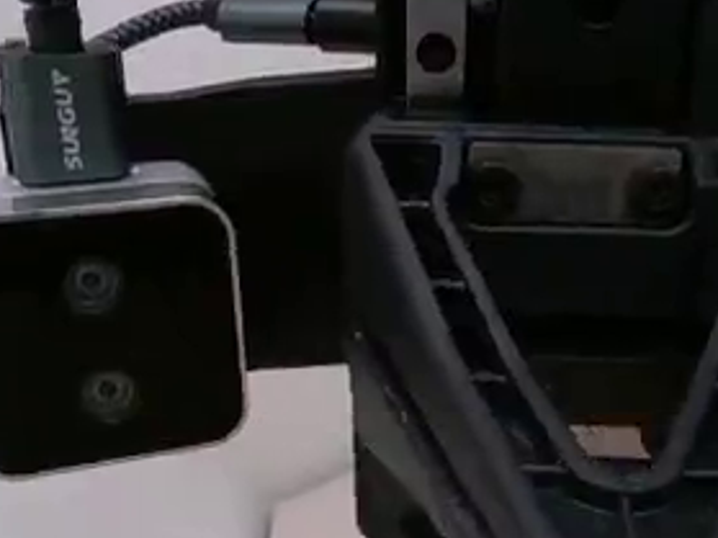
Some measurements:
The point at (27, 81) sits 16 cm from the camera.
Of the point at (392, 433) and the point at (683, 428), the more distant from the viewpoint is the point at (392, 433).
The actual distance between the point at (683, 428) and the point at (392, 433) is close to 4 cm.
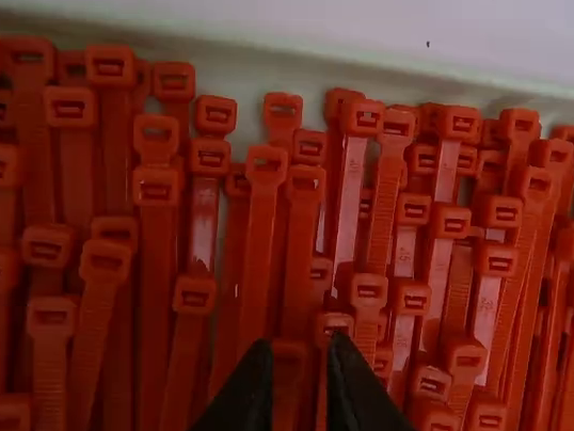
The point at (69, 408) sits 9 cm from the camera.
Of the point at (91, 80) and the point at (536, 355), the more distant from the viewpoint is the point at (536, 355).
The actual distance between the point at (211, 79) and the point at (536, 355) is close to 12 cm.
